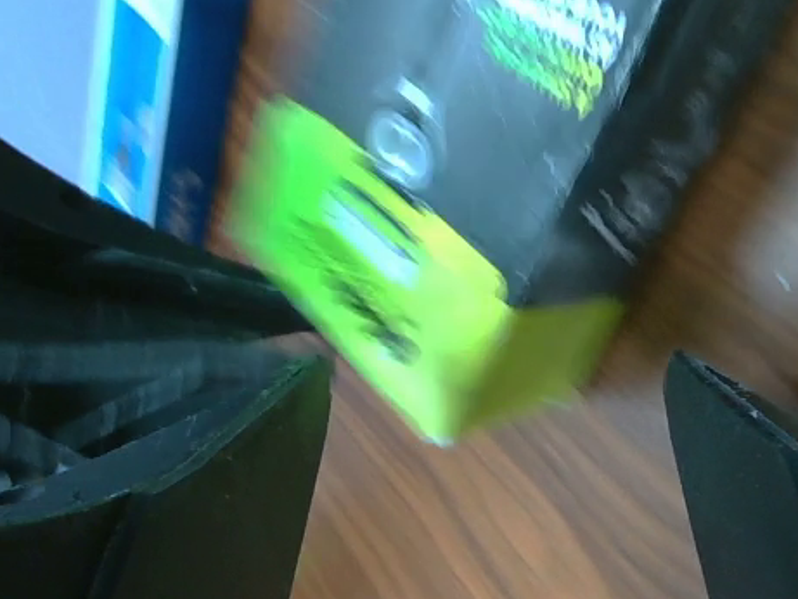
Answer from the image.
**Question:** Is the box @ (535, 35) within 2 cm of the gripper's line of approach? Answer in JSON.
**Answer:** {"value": false}

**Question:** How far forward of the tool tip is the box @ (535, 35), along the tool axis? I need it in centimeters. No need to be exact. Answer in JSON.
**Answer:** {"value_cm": 5}

